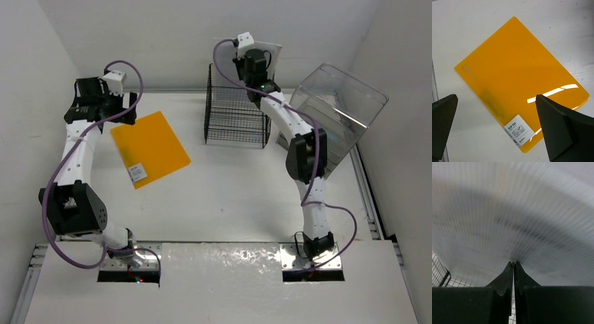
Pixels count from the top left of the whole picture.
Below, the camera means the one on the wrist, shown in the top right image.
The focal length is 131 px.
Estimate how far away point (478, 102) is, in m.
0.387
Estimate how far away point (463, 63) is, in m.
0.393
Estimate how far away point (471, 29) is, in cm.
40.3
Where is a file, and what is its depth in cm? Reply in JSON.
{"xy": [520, 84], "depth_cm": 37.1}
